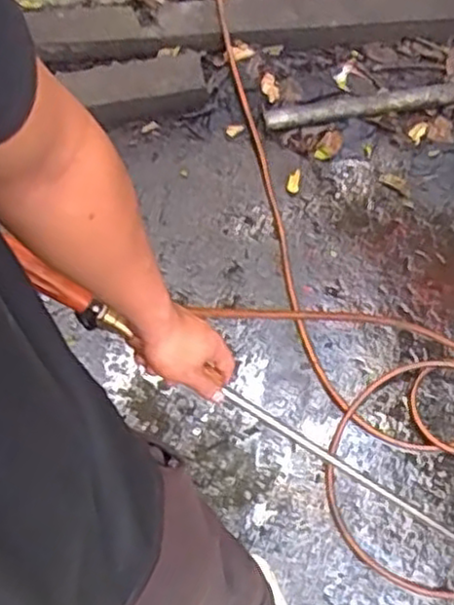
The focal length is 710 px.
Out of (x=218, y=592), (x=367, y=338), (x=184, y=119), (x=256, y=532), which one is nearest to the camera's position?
(x=218, y=592)

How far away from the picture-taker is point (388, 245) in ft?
5.108

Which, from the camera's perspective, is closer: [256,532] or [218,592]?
[218,592]

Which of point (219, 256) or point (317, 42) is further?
point (317, 42)

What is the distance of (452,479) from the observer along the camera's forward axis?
4.456 ft

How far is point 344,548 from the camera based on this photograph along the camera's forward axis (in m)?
1.303

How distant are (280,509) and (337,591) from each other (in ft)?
0.602

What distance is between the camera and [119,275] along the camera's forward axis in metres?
0.537

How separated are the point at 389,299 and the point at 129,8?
94.2cm

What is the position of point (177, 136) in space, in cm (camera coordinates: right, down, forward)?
(-11.0, -37.4, 166.8)

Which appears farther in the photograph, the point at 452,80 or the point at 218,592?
the point at 452,80

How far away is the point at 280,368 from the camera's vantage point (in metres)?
1.436

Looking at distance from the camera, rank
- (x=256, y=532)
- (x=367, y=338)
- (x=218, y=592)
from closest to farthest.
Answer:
(x=218, y=592) → (x=256, y=532) → (x=367, y=338)

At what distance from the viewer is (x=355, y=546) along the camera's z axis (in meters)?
1.306

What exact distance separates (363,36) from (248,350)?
2.777 ft

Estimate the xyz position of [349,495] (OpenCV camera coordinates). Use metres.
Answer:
(0.235, 0.370, 1.333)

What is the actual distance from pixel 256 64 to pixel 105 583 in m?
1.428

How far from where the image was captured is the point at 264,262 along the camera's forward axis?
1545 millimetres

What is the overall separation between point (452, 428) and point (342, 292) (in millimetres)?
359

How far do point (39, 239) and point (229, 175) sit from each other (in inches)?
46.81

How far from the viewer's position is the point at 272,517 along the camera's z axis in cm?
131.3

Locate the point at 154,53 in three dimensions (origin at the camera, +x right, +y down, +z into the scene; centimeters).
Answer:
(-16.6, -57.3, 171.3)

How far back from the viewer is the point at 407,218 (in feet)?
5.205
